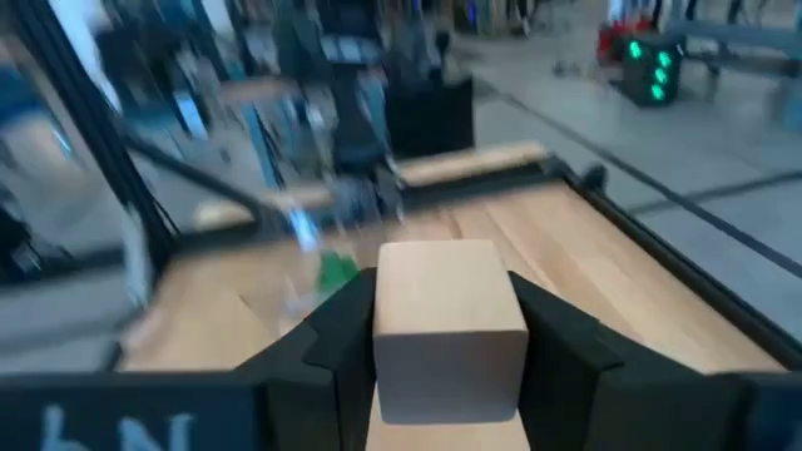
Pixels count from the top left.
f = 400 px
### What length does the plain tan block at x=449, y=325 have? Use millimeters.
Somewhere around 42 mm.

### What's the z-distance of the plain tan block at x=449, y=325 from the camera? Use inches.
It's about 3.1 in away.

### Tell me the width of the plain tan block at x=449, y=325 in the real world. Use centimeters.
That'd be about 3.0 cm.

